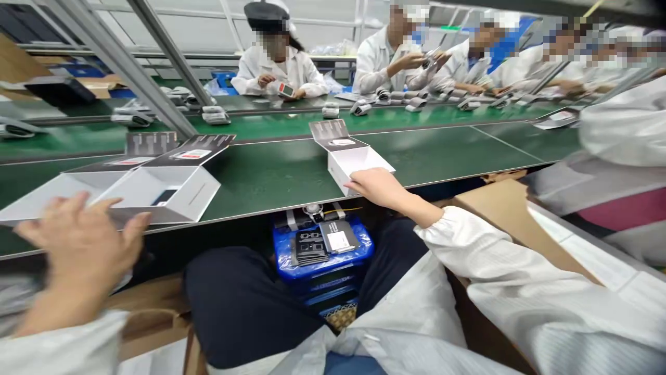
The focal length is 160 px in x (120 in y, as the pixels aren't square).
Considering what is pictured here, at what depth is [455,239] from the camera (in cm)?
23.6

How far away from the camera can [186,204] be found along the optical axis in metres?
0.303

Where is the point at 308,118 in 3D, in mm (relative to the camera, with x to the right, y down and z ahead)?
(-229, -666, 1244)

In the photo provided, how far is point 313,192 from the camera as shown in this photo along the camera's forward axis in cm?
40.1

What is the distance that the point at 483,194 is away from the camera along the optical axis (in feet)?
1.263

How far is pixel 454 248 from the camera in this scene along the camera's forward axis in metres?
0.241

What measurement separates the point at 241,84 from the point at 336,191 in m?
1.054

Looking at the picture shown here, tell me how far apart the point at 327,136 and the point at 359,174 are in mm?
257

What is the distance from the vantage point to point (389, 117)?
1.262 meters

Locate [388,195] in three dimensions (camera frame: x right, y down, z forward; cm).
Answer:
(9.3, 2.6, 29.7)

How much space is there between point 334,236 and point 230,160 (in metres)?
0.429

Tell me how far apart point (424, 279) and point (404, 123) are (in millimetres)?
1241

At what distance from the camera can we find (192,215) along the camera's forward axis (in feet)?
1.051

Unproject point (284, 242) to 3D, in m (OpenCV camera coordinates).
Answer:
(-0.164, 0.236, 0.496)

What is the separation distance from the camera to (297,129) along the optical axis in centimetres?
104.0

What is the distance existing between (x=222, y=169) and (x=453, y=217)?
560mm

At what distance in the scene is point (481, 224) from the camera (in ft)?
0.800
